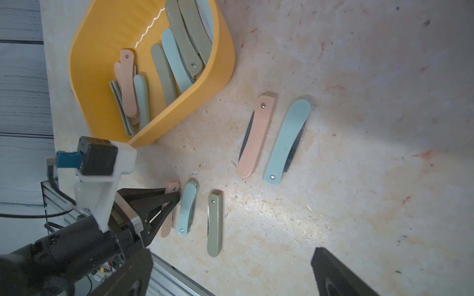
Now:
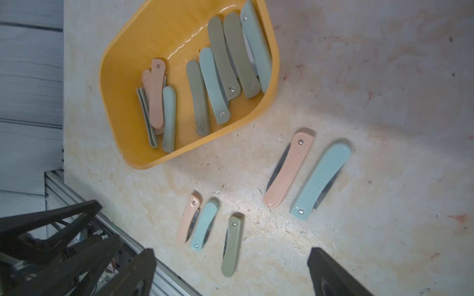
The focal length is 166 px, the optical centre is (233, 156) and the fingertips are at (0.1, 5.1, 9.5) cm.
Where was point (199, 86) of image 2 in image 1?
[164, 68]
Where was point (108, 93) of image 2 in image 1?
[80, 87]
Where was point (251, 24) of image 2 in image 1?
out of view
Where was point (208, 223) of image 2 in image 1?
[190, 205]
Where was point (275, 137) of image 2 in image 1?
[241, 107]
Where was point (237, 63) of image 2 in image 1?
[196, 38]
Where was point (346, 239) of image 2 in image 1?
[319, 198]
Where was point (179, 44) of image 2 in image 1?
[142, 31]
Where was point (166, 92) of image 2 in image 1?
[136, 80]
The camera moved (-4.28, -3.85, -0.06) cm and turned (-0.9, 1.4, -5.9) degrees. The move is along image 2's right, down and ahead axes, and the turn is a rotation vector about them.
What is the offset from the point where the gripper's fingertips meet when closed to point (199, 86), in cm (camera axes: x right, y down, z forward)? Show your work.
Same point in image 1: (164, 68)
Lens distortion: small
Corrected for the turn = (164, 68) rotated by (0.9, -1.4, 5.9) degrees = (168, 57)
Shift in x = 168 - 199 = -31 px
Pixels from centre = 168 - 233 = -65 px
Depth = (focal length × move right - pixels from centre × move ahead) / shift = (166 × (-4.28) - (-65) × (-0.06)) / (-31) = (-710.48 - 3.9) / (-31) = -714.38 / (-31) = 23.0 cm
Right of the camera ≈ -4.8 cm
Down from the camera ≈ -9.1 cm
Offset = (right, down, depth) - fingertips = (-4.8, -9.1, 23.0) - (0.1, 5.1, 9.5) = (-4.9, -14.2, 13.5) cm
Between the fingers? no
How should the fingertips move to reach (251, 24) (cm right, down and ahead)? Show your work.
Same point in image 1: out of view, so can't triangulate
Depth by eye ≈ 19.4 cm
Right of the camera ≈ 2.1 cm
Down from the camera ≈ -14.4 cm
Offset = (right, down, depth) - fingertips = (2.1, -14.4, 19.4) - (0.1, 5.1, 9.5) = (2.0, -19.5, 9.9) cm
Between the fingers? no
